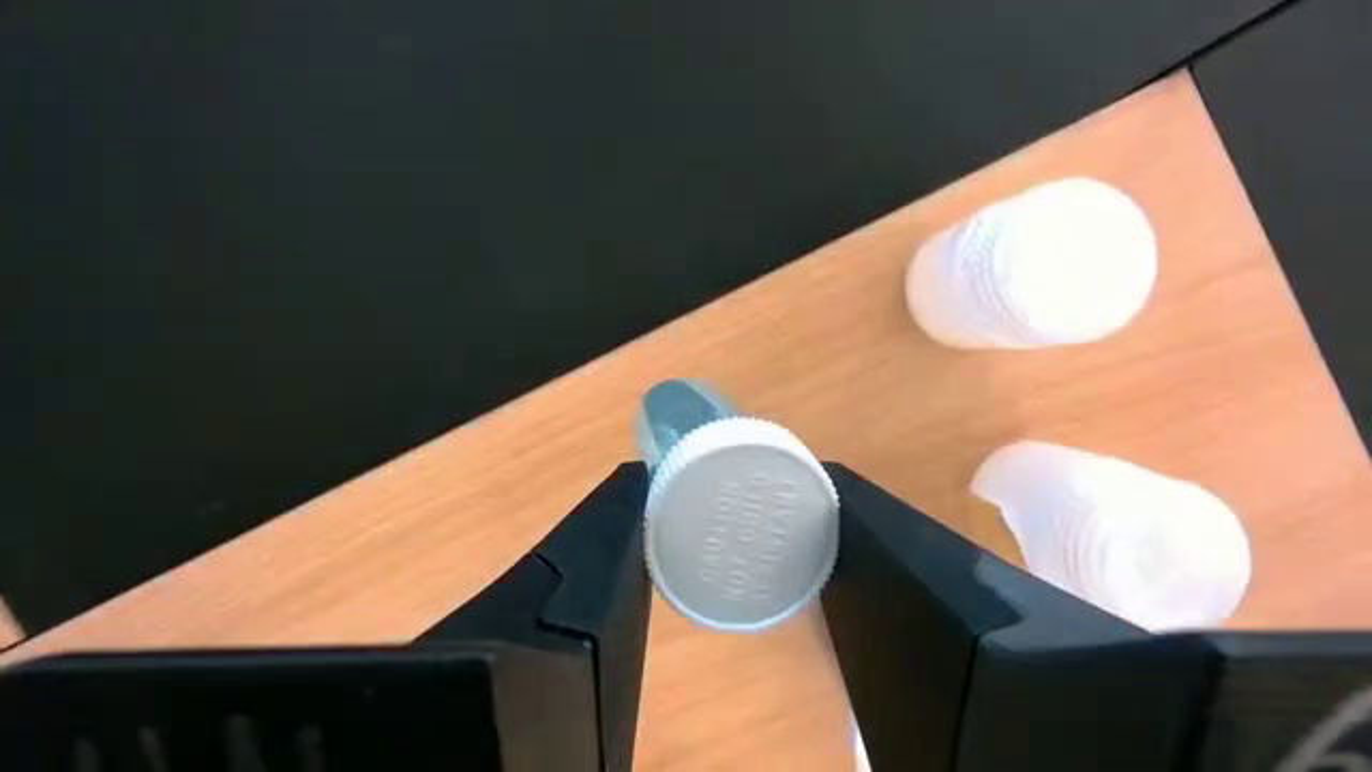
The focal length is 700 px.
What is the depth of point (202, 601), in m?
0.204
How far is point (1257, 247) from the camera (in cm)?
18.6
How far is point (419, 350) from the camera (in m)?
0.244
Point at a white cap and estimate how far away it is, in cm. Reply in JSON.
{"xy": [740, 539], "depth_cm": 9.0}
